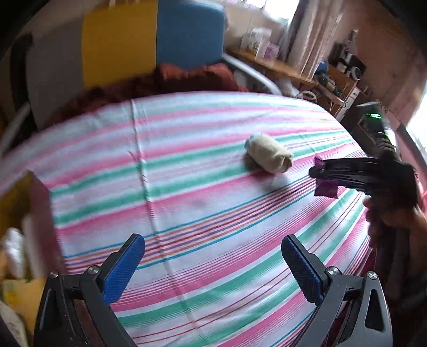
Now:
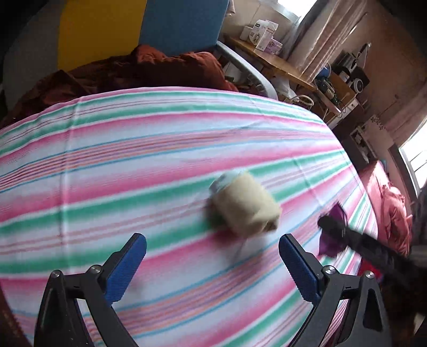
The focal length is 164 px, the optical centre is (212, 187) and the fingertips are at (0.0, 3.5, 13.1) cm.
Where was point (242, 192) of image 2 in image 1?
[265, 142]
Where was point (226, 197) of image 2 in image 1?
[255, 146]
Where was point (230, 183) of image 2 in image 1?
[256, 138]
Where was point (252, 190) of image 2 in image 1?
[270, 141]
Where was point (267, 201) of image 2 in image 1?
[281, 146]
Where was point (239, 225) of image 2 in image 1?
[266, 161]
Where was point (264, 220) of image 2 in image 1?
[282, 156]
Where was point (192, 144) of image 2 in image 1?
[225, 126]
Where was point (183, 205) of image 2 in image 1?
[228, 157]
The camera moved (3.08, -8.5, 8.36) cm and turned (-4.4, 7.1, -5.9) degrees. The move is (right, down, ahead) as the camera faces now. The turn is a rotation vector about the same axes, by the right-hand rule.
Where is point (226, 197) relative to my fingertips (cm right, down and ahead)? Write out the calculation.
In image 1: (255, 146)
Lens distortion: small
Corrected for the turn = (255, 146) rotated by (4.4, -7.1, 5.9) degrees = (239, 137)
Disparity in y = 137 - 197 = -60 px
Pixels from centre = 137 - 187 = -50 px
Depth = (focal length * move down - pixels from centre * move ahead) / disparity = (164 * (-8.5) - (-50) * 8.36) / (-60) = (-1394 - (-418)) / (-60) = -976 / (-60) = 16.3 cm
Right of the camera = (x - centre x) * depth / focal length = (226 - 212) * 16.3 / 164 = 1.4 cm
Down from the camera = (y - centre y) * depth / focal length = (197 - 187) * 16.3 / 164 = 1.0 cm
From the fingertips = (right, down, depth) - fingertips = (1.4, 1.0, 16.3) - (0.0, 3.5, 13.1) = (1.4, -2.5, 3.2) cm
Between the fingers? no
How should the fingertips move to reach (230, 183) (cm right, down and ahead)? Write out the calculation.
In image 1: (256, 138)
Lens distortion: small
Corrected for the turn = (256, 138) rotated by (4.4, -7.1, 5.9) degrees = (241, 129)
Disparity in y = 129 - 183 = -54 px
Pixels from centre = 129 - 187 = -58 px
Depth = (focal length * move down - pixels from centre * move ahead) / disparity = (164 * (-8.5) - (-58) * 8.36) / (-54) = (-1394 - (-484.88)) / (-54) = -909.12 / (-54) = 16.8 cm
Right of the camera = (x - centre x) * depth / focal length = (230 - 212) * 16.8 / 164 = 1.8 cm
Down from the camera = (y - centre y) * depth / focal length = (183 - 187) * 16.8 / 164 = -0.4 cm
From the fingertips = (right, down, depth) - fingertips = (1.8, -0.4, 16.8) - (0.0, 3.5, 13.1) = (1.8, -3.9, 3.7) cm
Between the fingers? no
